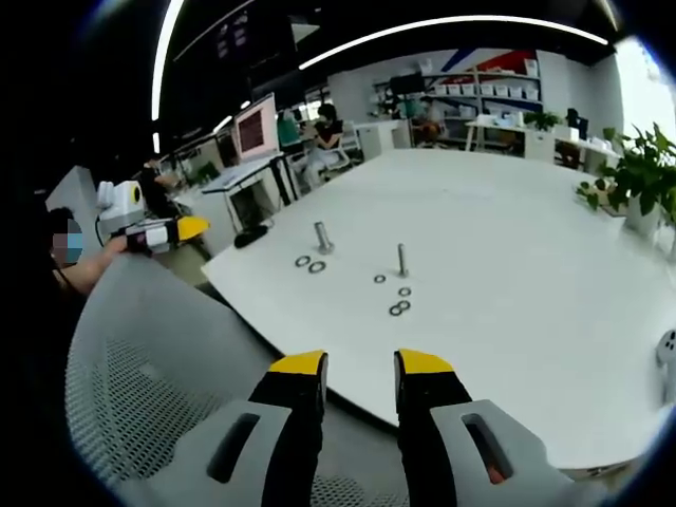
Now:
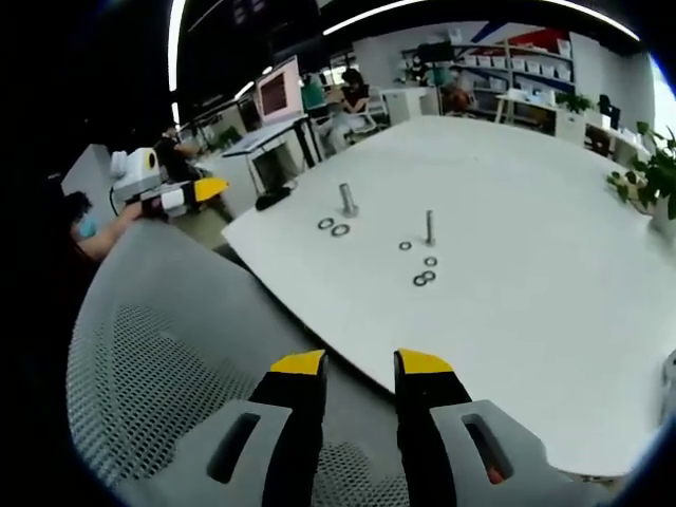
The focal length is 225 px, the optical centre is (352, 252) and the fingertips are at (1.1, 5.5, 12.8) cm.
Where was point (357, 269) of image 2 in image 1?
[334, 304]
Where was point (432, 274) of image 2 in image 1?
[407, 304]
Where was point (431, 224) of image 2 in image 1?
[403, 256]
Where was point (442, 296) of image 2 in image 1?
[418, 323]
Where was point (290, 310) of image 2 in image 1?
[273, 345]
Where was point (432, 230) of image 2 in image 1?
[404, 262]
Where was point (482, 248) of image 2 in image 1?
[454, 275]
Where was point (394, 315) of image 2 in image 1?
[373, 345]
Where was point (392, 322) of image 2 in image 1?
[371, 353]
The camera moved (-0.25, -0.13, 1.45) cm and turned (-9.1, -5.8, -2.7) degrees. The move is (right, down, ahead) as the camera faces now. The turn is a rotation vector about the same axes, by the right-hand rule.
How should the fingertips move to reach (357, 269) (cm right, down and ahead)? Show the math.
In image 1: (334, 304)
Lens distortion: small
Without the rotation = (334, 304) rotated by (9.1, 5.8, 2.7) degrees = (355, 267)
Parallax in x = 355 - 357 = -2 px, too small to triangulate
Depth by eye: about 34.3 cm
Right of the camera = (x - centre x) * depth / focal length = (357 - 352) * 34.3 / 225 = 0.8 cm
Down from the camera = (y - centre y) * depth / focal length = (269 - 252) * 34.3 / 225 = 2.6 cm
Offset = (right, down, depth) - fingertips = (0.8, 2.6, 34.3) - (1.1, 5.5, 12.8) = (-0.3, -2.9, 21.5) cm
Would the fingertips close on that exact spot? no
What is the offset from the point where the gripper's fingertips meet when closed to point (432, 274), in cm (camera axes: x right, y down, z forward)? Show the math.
In image 1: (407, 304)
Lens distortion: small
Without the rotation = (407, 304) rotated by (9.1, 5.8, 2.7) degrees = (428, 271)
Parallax in x = 428 - 432 = -4 px, too small to triangulate
Depth by eye: about 30.0 cm
Right of the camera: about 11.2 cm
Down from the camera: about 3.1 cm
Offset = (right, down, depth) - fingertips = (11.2, 3.1, 30.0) - (1.1, 5.5, 12.8) = (10.1, -2.4, 17.2) cm
Would the fingertips close on that exact spot? no
